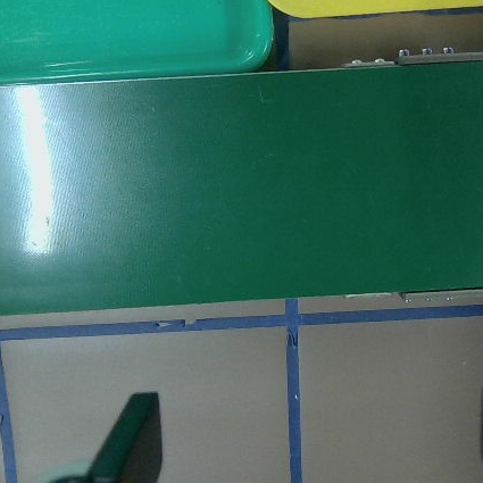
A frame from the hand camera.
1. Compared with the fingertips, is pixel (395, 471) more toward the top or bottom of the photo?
Bottom.
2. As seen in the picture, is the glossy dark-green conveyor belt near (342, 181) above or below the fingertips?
Above.
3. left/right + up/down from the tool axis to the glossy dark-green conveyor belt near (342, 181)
Right 0.029 m, up 0.056 m.
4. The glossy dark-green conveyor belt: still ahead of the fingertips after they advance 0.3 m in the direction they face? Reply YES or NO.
NO.
